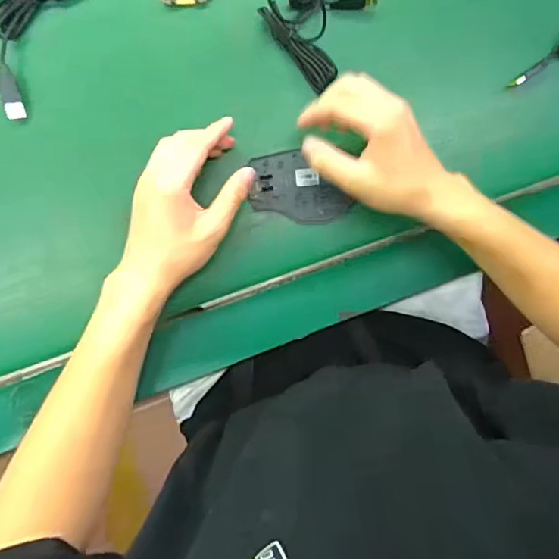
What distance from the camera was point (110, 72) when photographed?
44.9cm

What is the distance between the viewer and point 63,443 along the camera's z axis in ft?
1.298

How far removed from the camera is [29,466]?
1.311ft

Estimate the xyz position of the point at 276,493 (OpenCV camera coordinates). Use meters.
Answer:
(0.001, 0.128, 0.337)

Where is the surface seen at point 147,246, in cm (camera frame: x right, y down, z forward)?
(-10.2, -3.1, 39.9)

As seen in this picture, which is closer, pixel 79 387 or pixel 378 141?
pixel 378 141

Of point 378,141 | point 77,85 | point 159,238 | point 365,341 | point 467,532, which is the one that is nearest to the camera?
point 467,532

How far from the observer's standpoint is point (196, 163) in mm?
394

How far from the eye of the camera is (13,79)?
0.437 metres

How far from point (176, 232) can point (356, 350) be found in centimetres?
24.7

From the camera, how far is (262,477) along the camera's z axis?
0.362 metres

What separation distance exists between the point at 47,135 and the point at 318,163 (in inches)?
10.16

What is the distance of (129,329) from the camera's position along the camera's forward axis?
40.3 cm

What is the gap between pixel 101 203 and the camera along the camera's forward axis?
0.475m

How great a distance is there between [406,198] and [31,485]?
0.339m

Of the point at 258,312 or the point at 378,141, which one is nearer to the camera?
the point at 378,141

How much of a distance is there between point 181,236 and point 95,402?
136mm

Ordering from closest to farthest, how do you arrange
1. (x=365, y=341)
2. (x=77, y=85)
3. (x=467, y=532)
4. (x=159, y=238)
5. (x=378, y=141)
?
(x=467, y=532) < (x=378, y=141) < (x=159, y=238) < (x=77, y=85) < (x=365, y=341)

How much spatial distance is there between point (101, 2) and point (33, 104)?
0.374 feet

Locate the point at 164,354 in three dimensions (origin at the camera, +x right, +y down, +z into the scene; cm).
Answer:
(-10.0, 6.0, 47.5)

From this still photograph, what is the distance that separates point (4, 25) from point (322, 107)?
301 mm

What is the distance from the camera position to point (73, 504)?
1.333 ft
